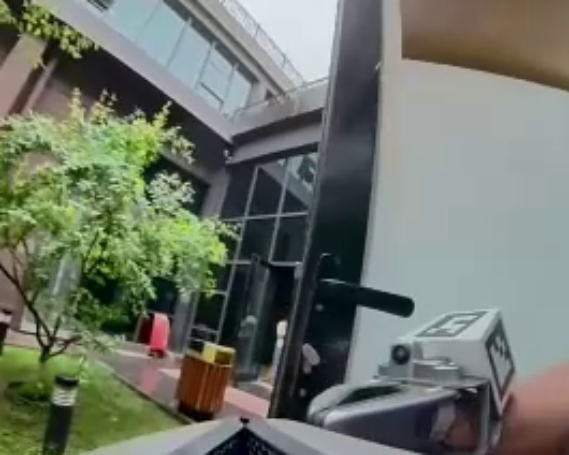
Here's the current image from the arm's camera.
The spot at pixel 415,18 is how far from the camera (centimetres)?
About 60.3 cm.
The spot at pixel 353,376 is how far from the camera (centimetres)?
About 39.6 cm.
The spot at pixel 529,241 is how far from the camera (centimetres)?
About 43.5 cm.
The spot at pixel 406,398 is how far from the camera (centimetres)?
About 19.5 cm.
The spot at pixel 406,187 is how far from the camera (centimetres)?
About 48.3 cm.
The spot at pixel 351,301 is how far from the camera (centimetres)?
About 40.5 cm.
